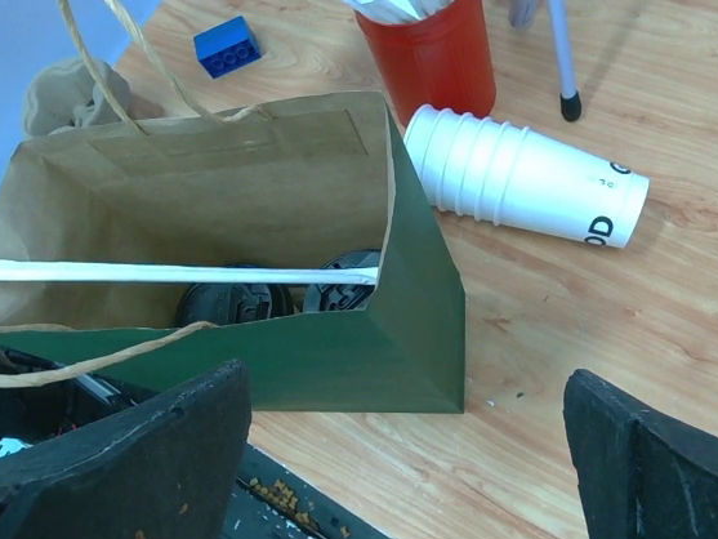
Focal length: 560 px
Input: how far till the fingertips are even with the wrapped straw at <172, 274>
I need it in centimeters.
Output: 14 cm.
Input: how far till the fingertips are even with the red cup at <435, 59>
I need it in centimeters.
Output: 37 cm.
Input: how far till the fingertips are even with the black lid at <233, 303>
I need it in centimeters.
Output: 18 cm.
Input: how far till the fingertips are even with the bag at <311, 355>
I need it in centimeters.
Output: 9 cm.
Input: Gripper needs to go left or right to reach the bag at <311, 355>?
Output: Left.
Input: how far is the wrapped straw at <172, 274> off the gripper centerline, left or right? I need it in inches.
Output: Left by 6 in.
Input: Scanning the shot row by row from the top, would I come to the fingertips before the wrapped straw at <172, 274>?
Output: No.
